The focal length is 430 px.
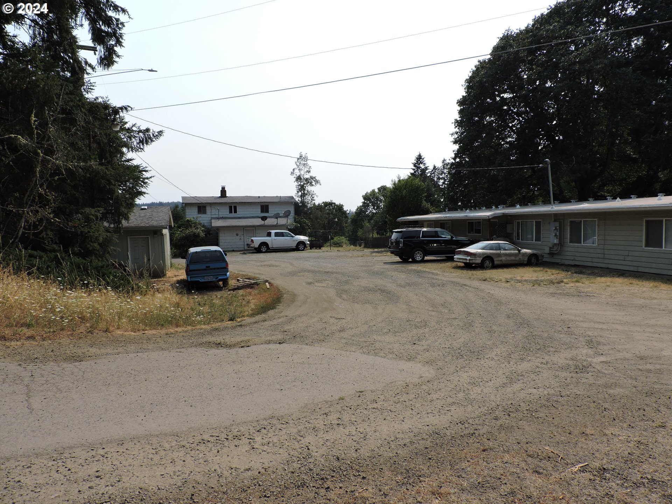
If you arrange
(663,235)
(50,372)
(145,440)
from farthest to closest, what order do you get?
1. (663,235)
2. (50,372)
3. (145,440)

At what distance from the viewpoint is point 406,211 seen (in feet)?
140

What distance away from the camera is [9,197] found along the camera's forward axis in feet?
41.4

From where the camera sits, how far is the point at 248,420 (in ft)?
14.4

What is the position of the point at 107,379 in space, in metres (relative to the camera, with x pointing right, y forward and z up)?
(-2.86, 5.36, -1.60)

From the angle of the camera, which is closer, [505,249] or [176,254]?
[505,249]

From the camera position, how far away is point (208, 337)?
7.86 m

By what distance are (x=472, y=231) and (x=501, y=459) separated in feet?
93.4

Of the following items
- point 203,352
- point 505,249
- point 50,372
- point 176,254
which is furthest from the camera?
point 176,254

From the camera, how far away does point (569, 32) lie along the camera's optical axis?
3322 cm

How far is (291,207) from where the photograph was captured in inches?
1981

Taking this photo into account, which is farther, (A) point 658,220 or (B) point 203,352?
(A) point 658,220

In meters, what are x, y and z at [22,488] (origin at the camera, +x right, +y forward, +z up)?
(-2.30, 3.14, -1.74)

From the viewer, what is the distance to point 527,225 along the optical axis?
25625 mm

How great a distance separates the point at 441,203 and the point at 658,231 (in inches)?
1446

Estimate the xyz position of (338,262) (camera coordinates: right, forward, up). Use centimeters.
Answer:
(16, 2591, -62)

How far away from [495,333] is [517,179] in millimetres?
31393

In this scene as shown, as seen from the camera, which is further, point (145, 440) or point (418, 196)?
point (418, 196)

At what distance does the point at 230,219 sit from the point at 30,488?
1736 inches

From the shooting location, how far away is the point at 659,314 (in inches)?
395

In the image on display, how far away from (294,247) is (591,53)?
89.0 feet

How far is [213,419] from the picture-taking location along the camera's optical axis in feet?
14.4

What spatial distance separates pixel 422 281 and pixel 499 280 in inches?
119
